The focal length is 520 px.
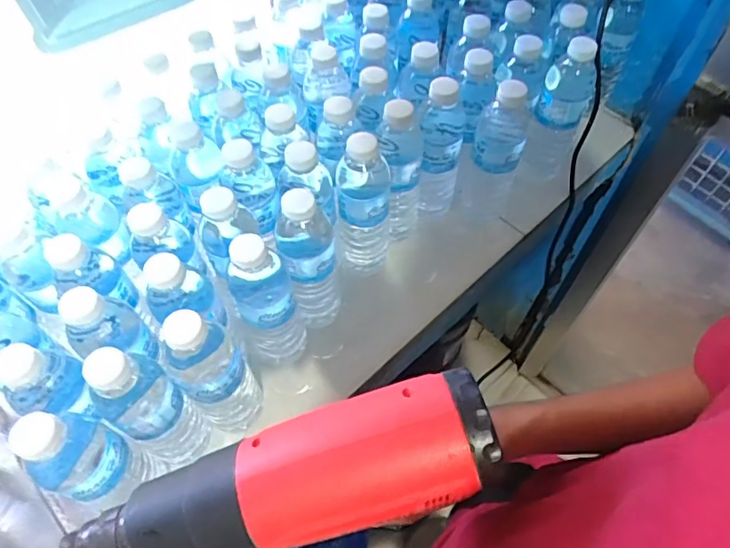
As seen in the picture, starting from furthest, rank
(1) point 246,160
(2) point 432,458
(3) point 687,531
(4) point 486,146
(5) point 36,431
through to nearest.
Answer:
(4) point 486,146 > (1) point 246,160 > (5) point 36,431 > (2) point 432,458 > (3) point 687,531

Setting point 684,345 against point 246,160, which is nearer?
point 246,160

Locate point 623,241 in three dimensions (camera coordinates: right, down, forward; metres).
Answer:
(0.451, -0.057, 0.902)

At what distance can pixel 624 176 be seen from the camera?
824mm

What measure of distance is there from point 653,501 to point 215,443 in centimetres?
42.8

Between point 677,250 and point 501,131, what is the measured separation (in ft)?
4.191

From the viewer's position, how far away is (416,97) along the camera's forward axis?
70.3 centimetres

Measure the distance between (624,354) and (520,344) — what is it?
0.279 meters

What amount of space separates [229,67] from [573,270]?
0.778m

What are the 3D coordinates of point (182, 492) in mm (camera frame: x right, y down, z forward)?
(-108, 130, 308)

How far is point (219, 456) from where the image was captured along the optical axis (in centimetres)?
32.4

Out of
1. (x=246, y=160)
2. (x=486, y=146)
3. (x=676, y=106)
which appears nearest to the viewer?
(x=246, y=160)

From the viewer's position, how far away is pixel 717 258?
157.6cm

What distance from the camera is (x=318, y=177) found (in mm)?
535

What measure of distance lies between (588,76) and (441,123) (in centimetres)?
18.3

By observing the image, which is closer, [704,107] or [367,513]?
[367,513]

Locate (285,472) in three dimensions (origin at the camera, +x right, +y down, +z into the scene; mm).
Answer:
(-45, 112, 293)

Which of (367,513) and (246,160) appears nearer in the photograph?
(367,513)

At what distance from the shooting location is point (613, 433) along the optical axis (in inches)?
15.42

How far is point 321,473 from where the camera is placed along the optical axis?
0.293 meters

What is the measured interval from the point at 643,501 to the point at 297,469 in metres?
0.185

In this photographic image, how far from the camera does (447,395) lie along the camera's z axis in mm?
297

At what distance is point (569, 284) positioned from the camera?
3.633 feet
